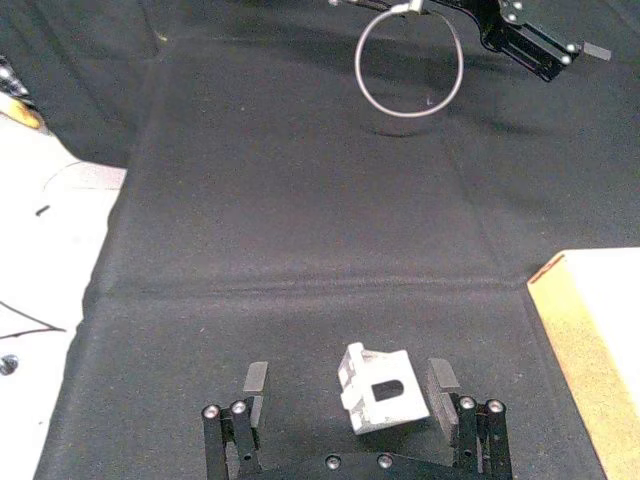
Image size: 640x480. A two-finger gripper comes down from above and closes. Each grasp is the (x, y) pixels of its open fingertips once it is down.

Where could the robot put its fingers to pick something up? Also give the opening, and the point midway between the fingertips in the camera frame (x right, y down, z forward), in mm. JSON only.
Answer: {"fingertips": [[339, 319], [402, 479]], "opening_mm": 80, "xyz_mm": [24, 75, 196]}

